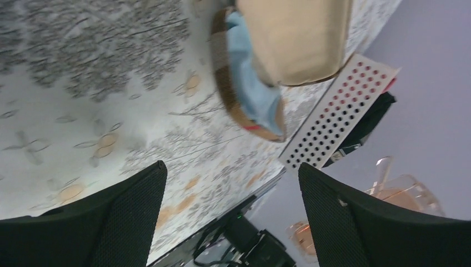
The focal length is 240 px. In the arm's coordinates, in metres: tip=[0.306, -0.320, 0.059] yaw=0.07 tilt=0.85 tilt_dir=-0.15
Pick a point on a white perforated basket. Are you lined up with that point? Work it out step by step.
White perforated basket: pixel (365, 77)
Going straight down, the gripper lands at: (179, 120)
Offset right in the picture: about 0.359 m
Offset up in the picture: about -0.188 m (as if seen from straight overhead; perspective puts the point's pixel above the landing spot)
Picture right, in the arm's axes = (cos(yaw), sin(yaw)) = (cos(0.07), sin(0.07)) = (0.998, 0.070)
Picture up, in the arm's axes = (-sin(yaw), cos(yaw)) = (-0.070, 0.998)
Move = offset right * picture right + offset up * picture up = 0.359 * (0.998, 0.070) + (-0.188) * (-0.070, 0.998) = (0.371, -0.162) m
New position = tip + move = (0.306, -0.320) + (0.371, -0.162) = (0.677, -0.482) m
Distance to move = sqrt(0.371^2 + (-0.162)^2) = 0.405 m
Lined up (within 0.02 m)? 0.405 >= 0.02, so no
